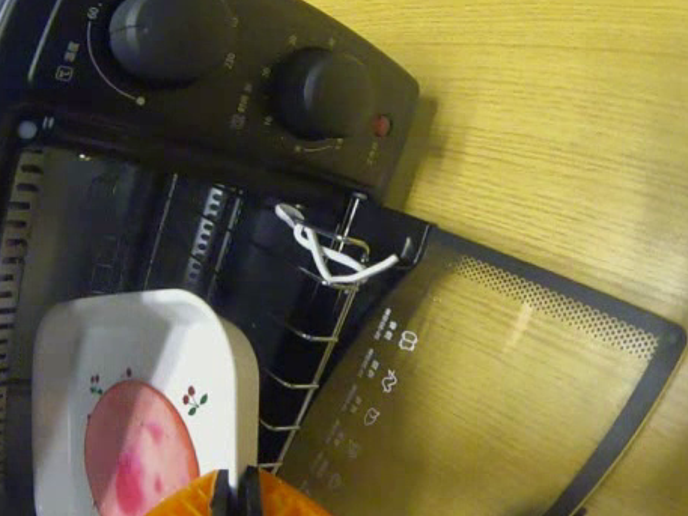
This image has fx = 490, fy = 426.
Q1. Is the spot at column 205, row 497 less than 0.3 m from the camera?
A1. yes

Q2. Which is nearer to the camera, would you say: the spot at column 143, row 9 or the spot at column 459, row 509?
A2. spot at column 143, row 9

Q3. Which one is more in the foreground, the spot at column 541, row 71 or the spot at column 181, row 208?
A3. spot at column 541, row 71

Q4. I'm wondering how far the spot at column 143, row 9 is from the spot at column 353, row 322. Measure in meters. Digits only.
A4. 0.156

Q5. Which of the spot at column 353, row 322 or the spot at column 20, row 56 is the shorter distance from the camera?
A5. spot at column 20, row 56

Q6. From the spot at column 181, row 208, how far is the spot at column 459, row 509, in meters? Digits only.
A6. 0.261

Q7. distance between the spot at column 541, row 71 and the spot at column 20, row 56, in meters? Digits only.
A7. 0.199

